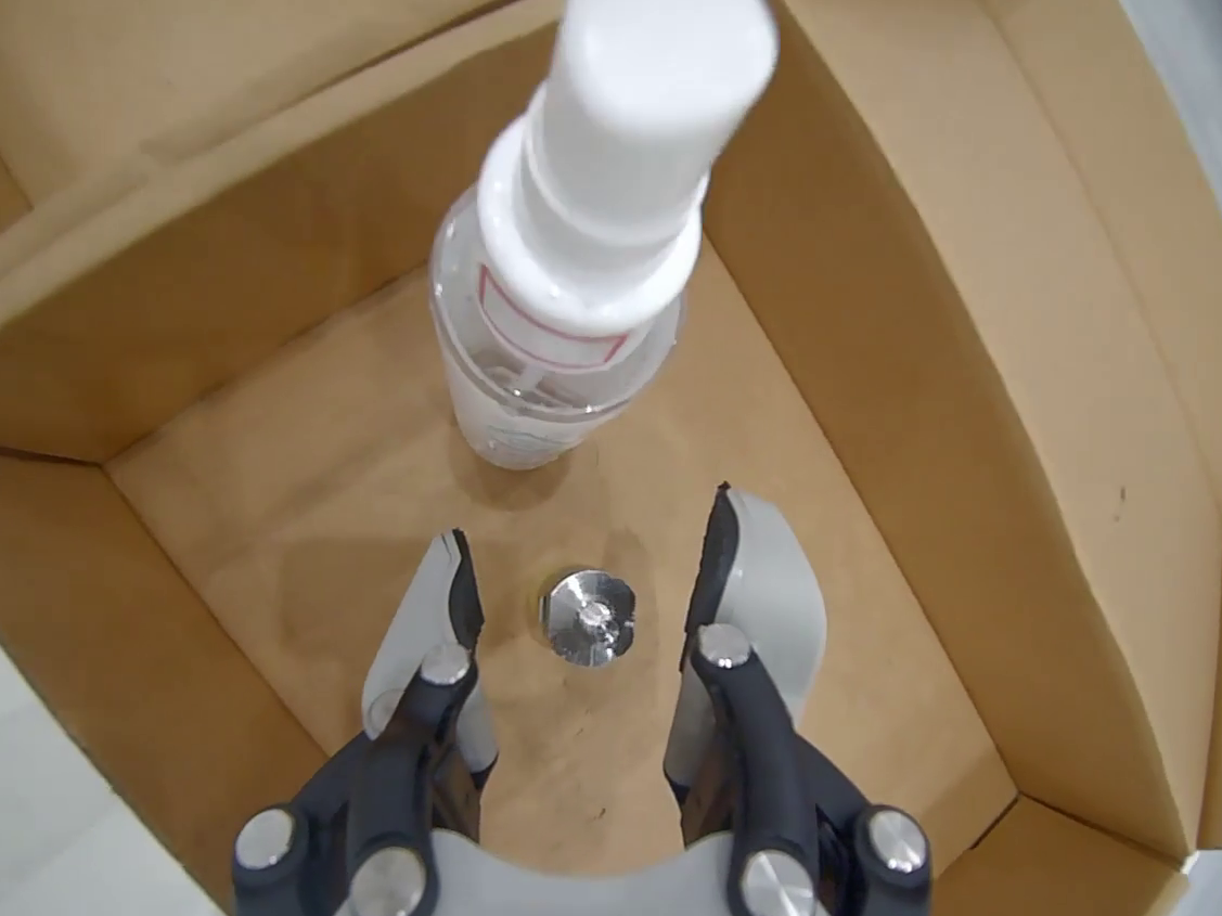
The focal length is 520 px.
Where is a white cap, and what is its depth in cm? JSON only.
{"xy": [569, 304], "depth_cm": 5.8}
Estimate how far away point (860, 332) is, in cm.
15.5
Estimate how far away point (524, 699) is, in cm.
17.2
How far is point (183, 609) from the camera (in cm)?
14.2
